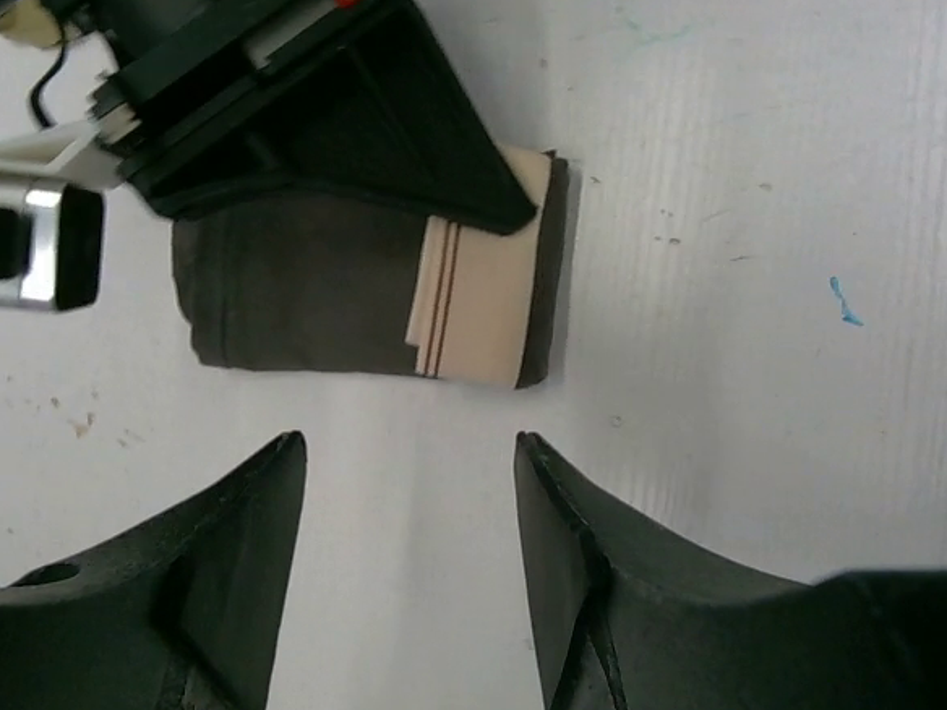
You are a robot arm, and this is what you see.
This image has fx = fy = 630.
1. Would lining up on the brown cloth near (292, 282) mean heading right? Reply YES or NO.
NO
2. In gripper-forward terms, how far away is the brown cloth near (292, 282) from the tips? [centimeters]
~12 centimeters
